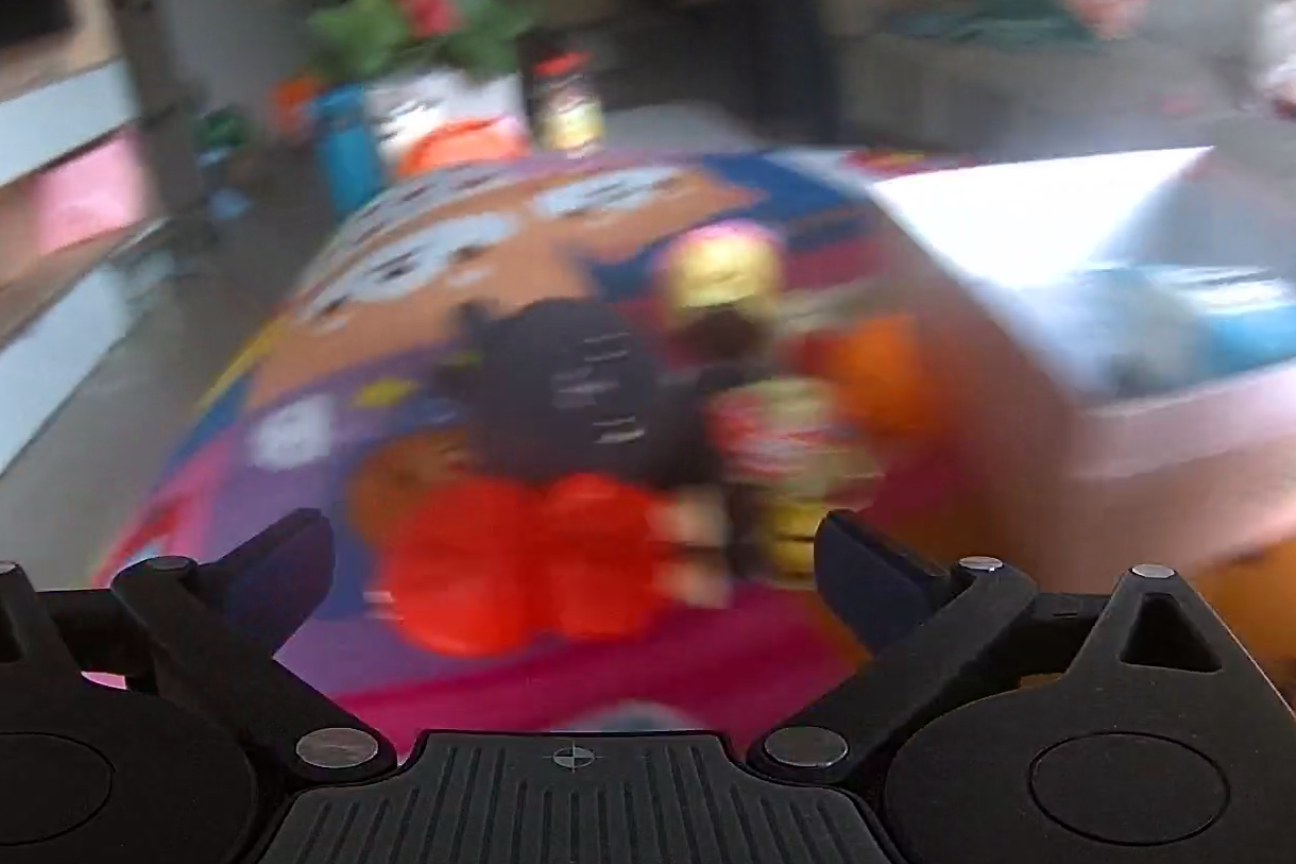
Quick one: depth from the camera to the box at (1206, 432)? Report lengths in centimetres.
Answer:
15.6 centimetres
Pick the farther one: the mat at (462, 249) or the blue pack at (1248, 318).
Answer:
The mat
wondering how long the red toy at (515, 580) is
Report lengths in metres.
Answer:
0.076 metres
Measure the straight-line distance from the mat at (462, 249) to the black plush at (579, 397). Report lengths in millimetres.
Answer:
272 millimetres
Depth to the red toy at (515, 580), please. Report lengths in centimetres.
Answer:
19.6 centimetres
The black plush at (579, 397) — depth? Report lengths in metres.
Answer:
0.222 metres
